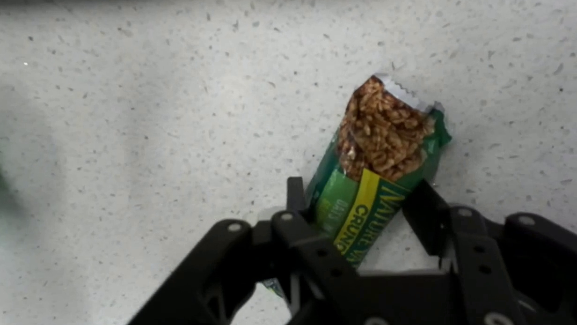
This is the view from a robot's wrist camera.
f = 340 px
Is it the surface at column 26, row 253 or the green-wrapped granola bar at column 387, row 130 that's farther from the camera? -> The surface at column 26, row 253.
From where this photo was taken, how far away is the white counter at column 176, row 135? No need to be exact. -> 18 centimeters.
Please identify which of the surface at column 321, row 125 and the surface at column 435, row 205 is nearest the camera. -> The surface at column 435, row 205.
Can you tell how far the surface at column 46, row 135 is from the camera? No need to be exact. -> 20 centimeters.
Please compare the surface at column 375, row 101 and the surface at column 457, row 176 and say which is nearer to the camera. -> The surface at column 375, row 101.
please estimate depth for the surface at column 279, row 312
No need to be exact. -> 21 centimeters.
